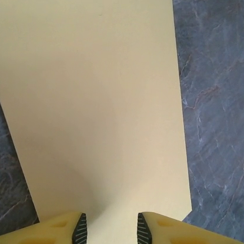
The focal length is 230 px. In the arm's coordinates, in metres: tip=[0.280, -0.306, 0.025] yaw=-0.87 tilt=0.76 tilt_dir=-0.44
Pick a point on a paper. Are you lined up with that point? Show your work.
Paper: pixel (94, 100)
Where the gripper would land if lowered straight down: (93, 210)
Offset right in the image: about 0.002 m
Offset up in the image: about 0.048 m
Image right, in the arm's axes = (cos(yaw), sin(yaw)) = (cos(-0.87), sin(-0.87)) = (0.645, -0.764)
Image up, in the arm's axes = (-sin(yaw), cos(yaw)) = (0.764, 0.645)
Move = offset right * image right + offset up * image up = 0.002 * (0.645, -0.764) + 0.048 * (0.764, 0.645) = (0.038, 0.029) m
Goal = tip + move = (0.280, -0.306) + (0.038, 0.029) = (0.318, -0.277) m
Distance to move = sqrt(0.038^2 + 0.029^2) = 0.048 m
Lined up (within 0.02 m)? 0.048 >= 0.02, so no
